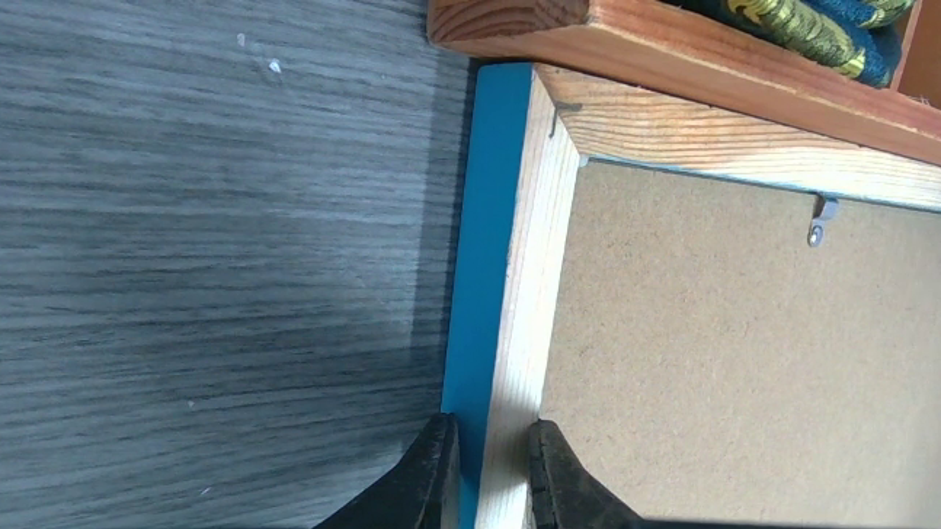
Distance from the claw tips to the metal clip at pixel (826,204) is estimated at 133 millimeters.
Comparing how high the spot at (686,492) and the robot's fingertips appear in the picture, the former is lower.
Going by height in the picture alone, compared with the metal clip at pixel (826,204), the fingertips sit lower.
